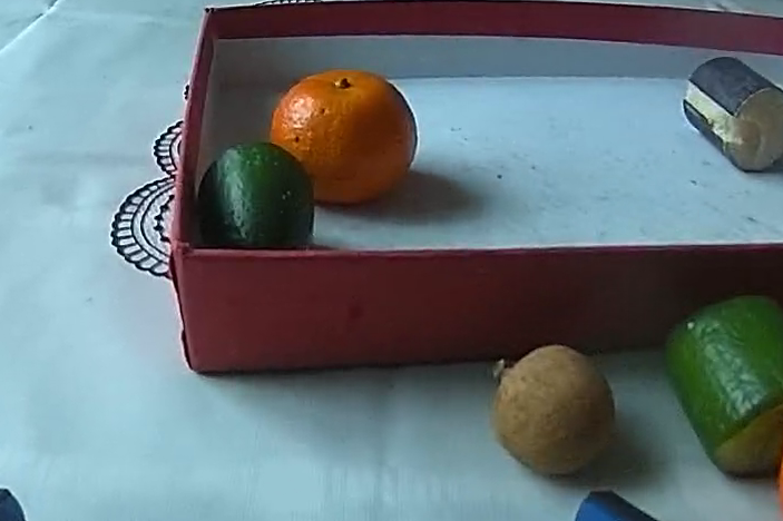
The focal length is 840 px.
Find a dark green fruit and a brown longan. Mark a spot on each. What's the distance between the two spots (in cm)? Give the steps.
Dark green fruit: at (256, 196), depth ≈ 20.3 cm
Brown longan: at (551, 410), depth ≈ 15.4 cm
Gap in the image plane ≈ 7.5 cm
Depth gap = 20.3 - 15.4 = 4.9 cm
Distance = sqrt(gap in the image plane^2 + depth gap^2) = sqrt(7.5^2 + 4.9^2) = 9.0 cm
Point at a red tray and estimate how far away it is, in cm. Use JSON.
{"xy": [605, 307], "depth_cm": 18.1}
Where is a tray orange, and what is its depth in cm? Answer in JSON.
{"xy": [345, 137], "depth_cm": 23.2}
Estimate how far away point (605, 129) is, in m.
0.297
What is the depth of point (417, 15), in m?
0.325
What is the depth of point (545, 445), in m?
0.155
